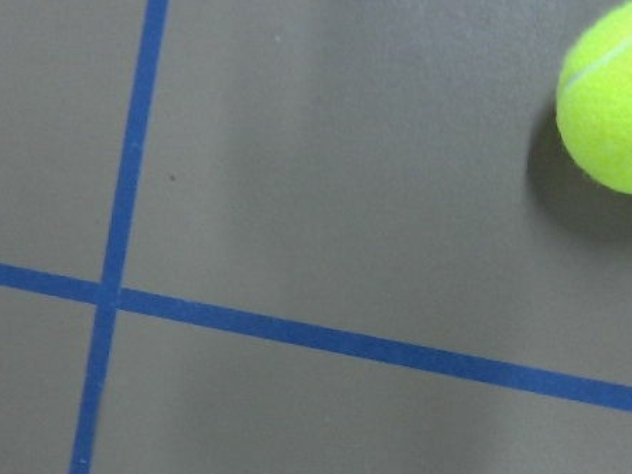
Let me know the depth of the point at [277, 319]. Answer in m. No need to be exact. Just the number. 0.29
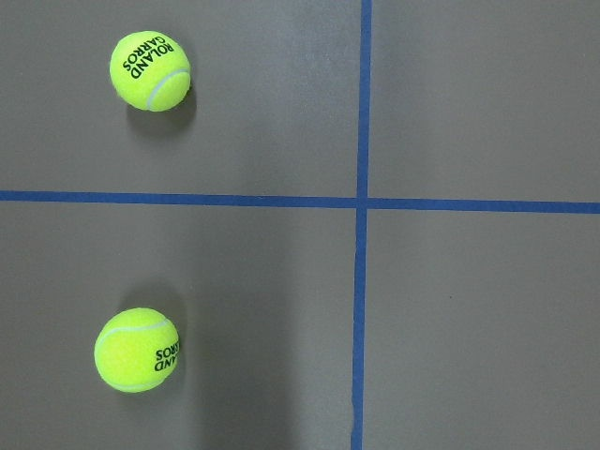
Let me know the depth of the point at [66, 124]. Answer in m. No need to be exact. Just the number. 0.43
